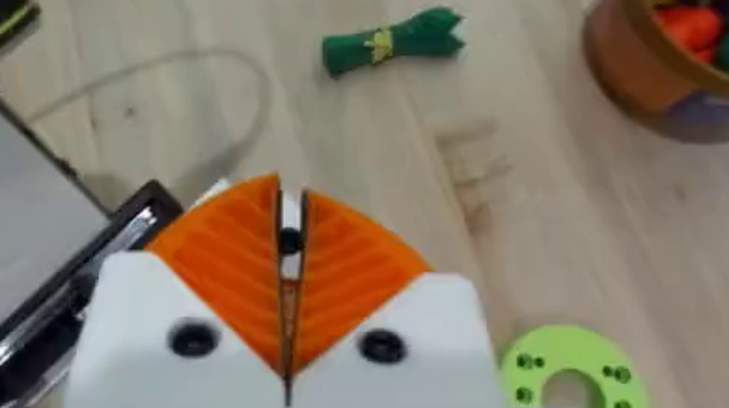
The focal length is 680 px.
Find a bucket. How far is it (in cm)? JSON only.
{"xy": [711, 2], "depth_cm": 45.8}
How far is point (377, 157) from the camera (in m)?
0.47
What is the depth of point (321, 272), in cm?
15.3
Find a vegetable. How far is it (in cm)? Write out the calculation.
Location: (394, 41)
Edges: (321, 54), (453, 29)
Size in pixels = sqrt((453 - 321)^2 + (54 - 29)^2) = 134 px
True size: about 9.4 cm
Depth = focal length * true size / size in pixels = 680 * 9.4 / 134 = 47.7 cm
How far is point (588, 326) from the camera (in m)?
0.43
